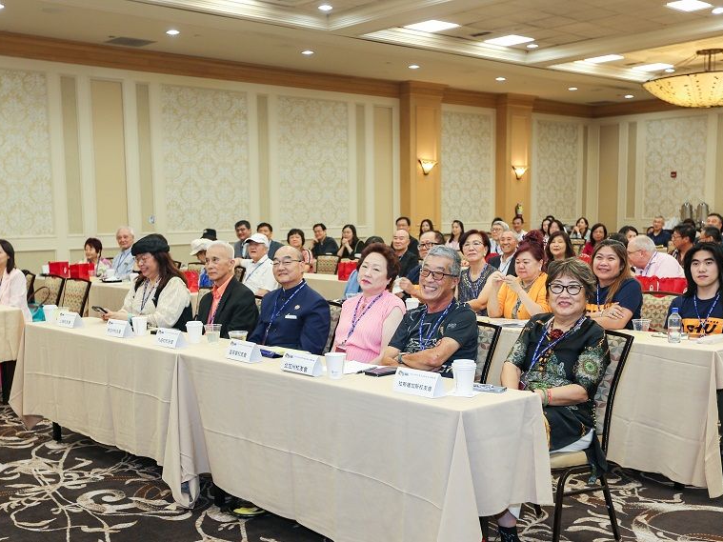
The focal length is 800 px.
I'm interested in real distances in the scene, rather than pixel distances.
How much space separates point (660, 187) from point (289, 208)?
352 inches

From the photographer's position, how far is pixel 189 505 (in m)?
3.72

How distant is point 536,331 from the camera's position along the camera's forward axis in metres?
3.41

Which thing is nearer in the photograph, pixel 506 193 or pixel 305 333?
pixel 305 333

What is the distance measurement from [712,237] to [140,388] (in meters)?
5.78

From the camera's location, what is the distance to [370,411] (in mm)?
2886

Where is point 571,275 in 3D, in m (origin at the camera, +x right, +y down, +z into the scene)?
(0.84, 0.02, 3.25)

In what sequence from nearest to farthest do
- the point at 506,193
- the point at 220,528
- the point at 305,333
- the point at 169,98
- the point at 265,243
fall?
the point at 220,528
the point at 305,333
the point at 265,243
the point at 169,98
the point at 506,193

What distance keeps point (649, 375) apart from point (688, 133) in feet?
47.3

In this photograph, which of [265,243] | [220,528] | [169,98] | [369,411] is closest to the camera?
[369,411]

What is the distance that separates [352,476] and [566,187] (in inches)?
622

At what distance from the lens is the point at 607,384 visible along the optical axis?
331 centimetres

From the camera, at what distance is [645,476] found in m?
4.19

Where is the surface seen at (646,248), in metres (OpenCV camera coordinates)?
(2.10, -0.17, 5.97)

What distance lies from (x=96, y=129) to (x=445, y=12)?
4.88 m

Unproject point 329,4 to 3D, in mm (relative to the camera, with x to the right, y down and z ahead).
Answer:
(-378, -3105, 9330)

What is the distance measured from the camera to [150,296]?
508 cm

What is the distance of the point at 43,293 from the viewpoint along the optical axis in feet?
22.6

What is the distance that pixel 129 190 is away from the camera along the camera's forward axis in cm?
1102

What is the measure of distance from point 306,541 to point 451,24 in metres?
8.48

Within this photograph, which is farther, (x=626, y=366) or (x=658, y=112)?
(x=658, y=112)

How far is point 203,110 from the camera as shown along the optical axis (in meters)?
11.7

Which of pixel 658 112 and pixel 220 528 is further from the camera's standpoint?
pixel 658 112
